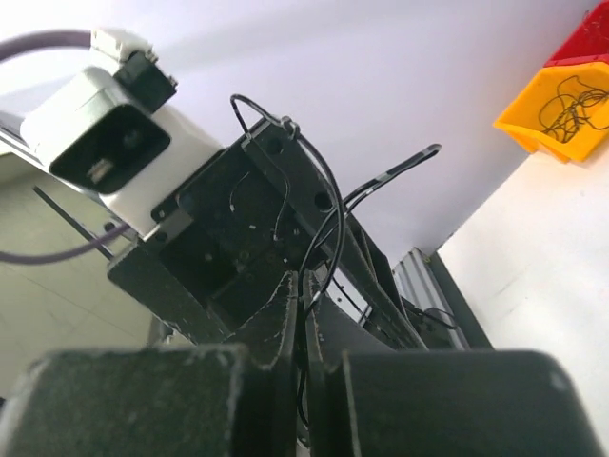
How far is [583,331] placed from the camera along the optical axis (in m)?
0.39

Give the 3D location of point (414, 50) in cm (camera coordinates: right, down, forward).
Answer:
(19.6, -32.8, 66.3)

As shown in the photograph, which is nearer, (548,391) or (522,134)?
(548,391)

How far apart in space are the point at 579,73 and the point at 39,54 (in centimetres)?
92.1

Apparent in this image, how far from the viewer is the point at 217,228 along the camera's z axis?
174 mm

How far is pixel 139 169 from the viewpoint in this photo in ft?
0.53

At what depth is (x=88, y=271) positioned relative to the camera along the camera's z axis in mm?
2794

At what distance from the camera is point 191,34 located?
2.207 feet

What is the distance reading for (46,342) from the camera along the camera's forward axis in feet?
8.03

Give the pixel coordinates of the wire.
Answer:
(339, 224)

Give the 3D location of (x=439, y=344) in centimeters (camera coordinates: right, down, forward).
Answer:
(18.7, 15.5, 51.9)

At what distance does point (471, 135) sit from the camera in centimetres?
71.6

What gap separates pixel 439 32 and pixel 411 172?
10.01 inches

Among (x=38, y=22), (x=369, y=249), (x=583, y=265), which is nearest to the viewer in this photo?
(x=369, y=249)

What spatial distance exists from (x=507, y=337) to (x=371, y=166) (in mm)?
410

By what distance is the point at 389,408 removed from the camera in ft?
0.10

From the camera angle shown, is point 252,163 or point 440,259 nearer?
point 252,163

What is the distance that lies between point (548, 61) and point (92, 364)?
79.5cm
